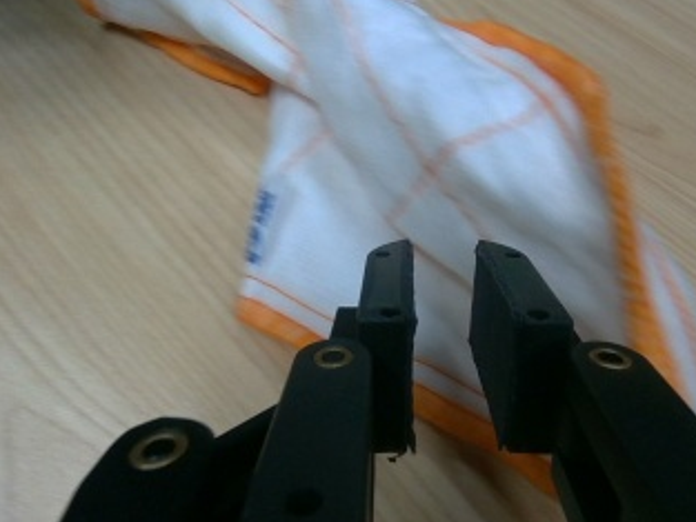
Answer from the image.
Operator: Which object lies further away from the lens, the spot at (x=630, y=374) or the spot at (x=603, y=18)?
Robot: the spot at (x=603, y=18)
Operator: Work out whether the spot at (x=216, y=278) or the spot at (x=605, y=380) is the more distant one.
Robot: the spot at (x=216, y=278)
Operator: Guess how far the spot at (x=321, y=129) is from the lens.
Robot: 0.14 m
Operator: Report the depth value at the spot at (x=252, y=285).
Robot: 0.14 m
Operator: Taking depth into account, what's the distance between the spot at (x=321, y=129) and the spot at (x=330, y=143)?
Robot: 0.01 m
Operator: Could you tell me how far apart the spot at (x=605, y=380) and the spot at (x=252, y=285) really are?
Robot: 0.10 m
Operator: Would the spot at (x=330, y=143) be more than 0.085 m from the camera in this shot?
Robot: yes
